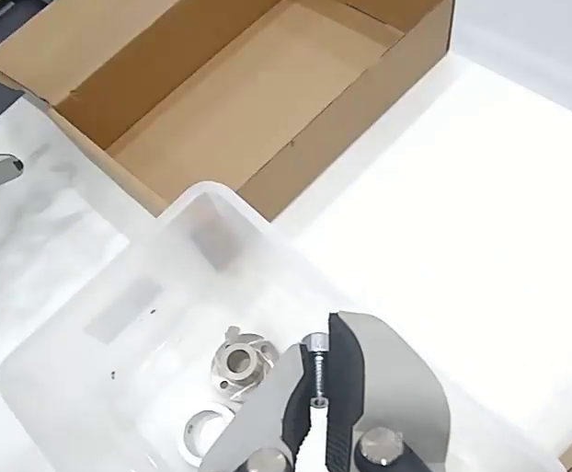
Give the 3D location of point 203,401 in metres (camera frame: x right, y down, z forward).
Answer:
(-0.070, 0.137, 0.347)

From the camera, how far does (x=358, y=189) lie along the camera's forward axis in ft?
1.401

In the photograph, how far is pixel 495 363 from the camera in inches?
12.37

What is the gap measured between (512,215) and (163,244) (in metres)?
0.292

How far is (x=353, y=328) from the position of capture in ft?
0.361

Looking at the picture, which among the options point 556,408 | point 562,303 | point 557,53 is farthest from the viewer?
point 557,53

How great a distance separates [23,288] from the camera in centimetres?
44.7

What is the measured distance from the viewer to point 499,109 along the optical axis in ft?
1.451

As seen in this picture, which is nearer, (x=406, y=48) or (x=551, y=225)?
(x=551, y=225)

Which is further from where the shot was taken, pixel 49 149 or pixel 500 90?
pixel 49 149

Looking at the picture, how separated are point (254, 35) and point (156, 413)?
1.410 feet

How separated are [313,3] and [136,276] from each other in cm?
39.6

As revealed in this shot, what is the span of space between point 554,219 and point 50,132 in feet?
1.766

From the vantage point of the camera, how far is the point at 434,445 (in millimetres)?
86

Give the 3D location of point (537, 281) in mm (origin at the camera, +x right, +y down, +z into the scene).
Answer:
(202, 38, 343)

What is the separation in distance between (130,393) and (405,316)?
23.6 cm

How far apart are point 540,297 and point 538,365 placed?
5.7cm

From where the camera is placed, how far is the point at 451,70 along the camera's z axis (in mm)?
480

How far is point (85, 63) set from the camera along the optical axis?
1.617 ft

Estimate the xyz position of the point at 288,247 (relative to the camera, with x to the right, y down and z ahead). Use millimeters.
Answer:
(-1, 12, 296)

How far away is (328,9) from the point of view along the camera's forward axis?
551 millimetres

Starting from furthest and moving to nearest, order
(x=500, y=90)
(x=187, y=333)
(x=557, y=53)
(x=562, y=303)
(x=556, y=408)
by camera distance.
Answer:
1. (x=557, y=53)
2. (x=500, y=90)
3. (x=187, y=333)
4. (x=562, y=303)
5. (x=556, y=408)
